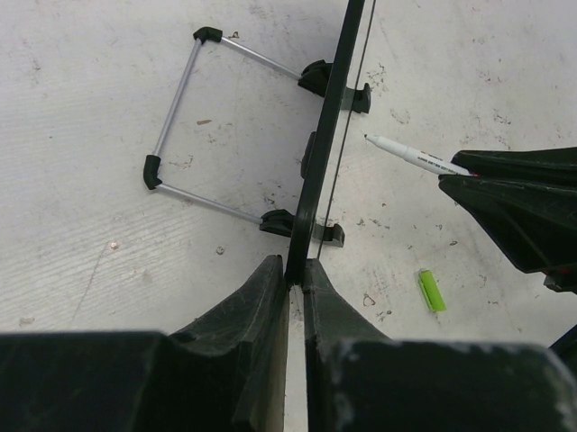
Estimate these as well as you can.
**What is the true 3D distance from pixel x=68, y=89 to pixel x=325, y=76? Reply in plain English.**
Just about 214 mm.

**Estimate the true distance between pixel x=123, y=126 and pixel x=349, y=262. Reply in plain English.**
Approximately 219 mm.

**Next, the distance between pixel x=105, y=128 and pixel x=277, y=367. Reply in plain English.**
Looks like 267 mm.

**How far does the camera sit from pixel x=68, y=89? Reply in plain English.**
That's 297 mm.

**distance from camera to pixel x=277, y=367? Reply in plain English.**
Estimated at 96 mm.

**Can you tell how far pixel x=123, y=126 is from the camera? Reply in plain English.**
Pixel x=123, y=126 sits about 306 mm away.

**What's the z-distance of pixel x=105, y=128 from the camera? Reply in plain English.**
Close to 301 mm.

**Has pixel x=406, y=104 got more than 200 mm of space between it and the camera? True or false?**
True

